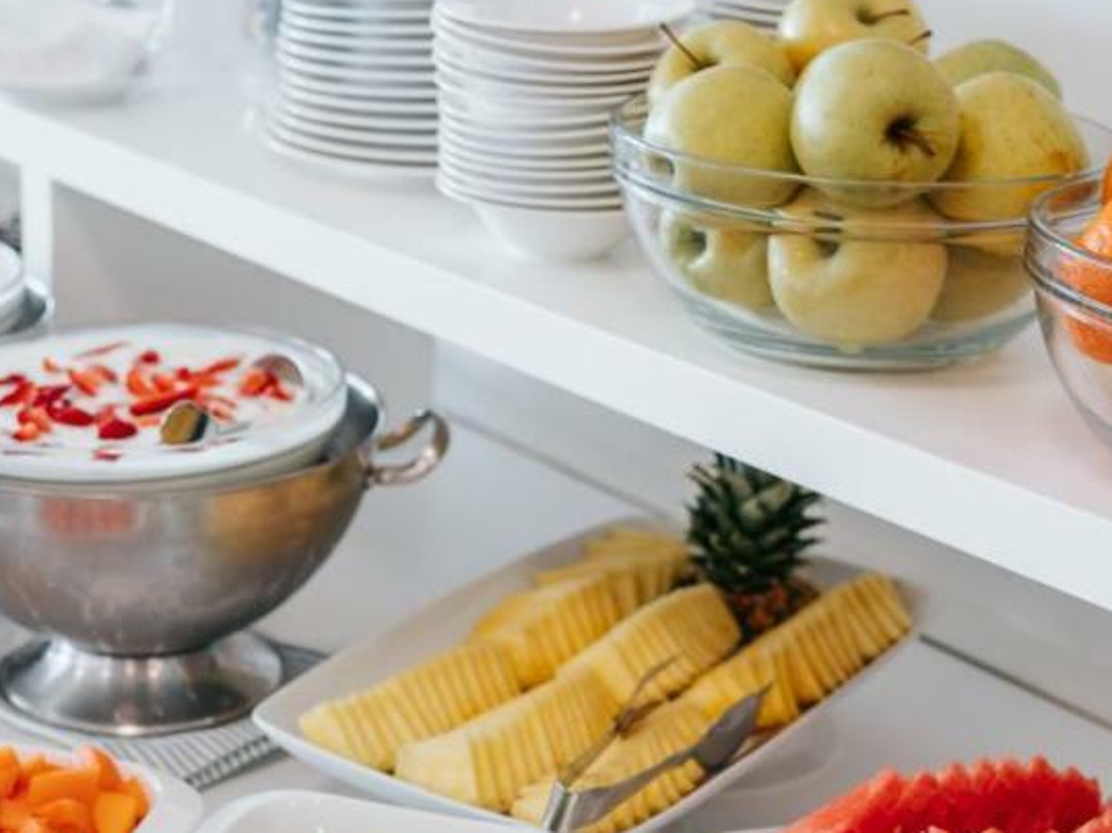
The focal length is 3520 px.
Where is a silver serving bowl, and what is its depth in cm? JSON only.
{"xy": [141, 568], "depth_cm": 208.4}
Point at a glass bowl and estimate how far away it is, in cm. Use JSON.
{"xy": [834, 256], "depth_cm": 175.1}
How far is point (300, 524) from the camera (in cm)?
211.6
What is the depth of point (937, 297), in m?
1.757
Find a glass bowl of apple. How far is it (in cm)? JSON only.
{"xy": [844, 188], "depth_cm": 173.2}
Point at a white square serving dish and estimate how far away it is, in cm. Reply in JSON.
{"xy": [461, 621], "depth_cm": 225.2}
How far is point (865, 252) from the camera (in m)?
1.740
